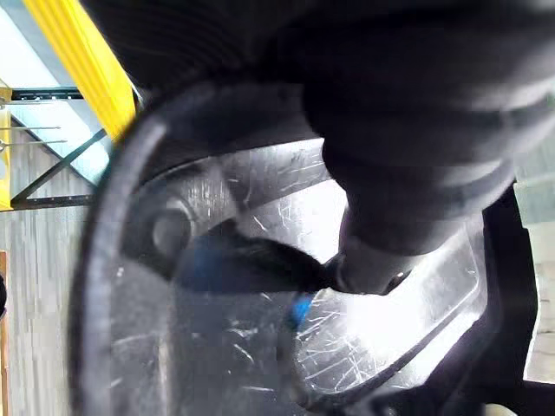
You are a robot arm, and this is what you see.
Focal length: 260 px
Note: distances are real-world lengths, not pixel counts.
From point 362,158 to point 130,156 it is 5.8 cm.
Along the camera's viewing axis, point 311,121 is 6.3 cm out.
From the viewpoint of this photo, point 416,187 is 6.1 cm away.
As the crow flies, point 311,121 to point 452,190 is 3.8 cm.
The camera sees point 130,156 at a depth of 6.7 cm.
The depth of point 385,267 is 8.8 cm.
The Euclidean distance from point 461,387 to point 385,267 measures 9.3 cm.
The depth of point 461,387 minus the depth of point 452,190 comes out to 6.3 cm.
